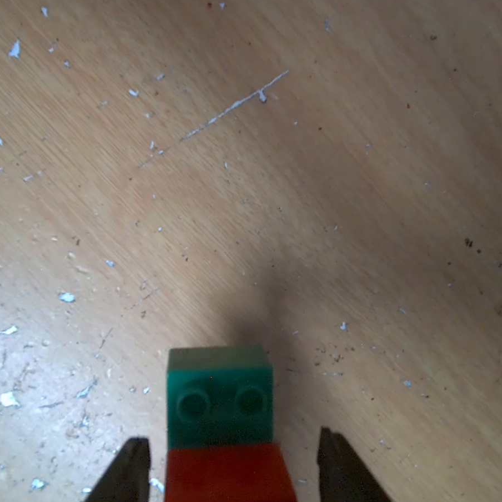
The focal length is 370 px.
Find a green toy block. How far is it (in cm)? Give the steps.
Pixel: (220, 380)
Endpoints: (167, 399), (272, 394)
Size in the image = √((272 - 167)² + (399 - 394)²) = 105 px
True size ≈ 2.7 cm
Depth = focal length × true size / size in the image = 370 × 2.7 / 105 = 9.5 cm
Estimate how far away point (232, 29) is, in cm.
17.7
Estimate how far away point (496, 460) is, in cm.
20.5
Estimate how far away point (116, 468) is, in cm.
8.4
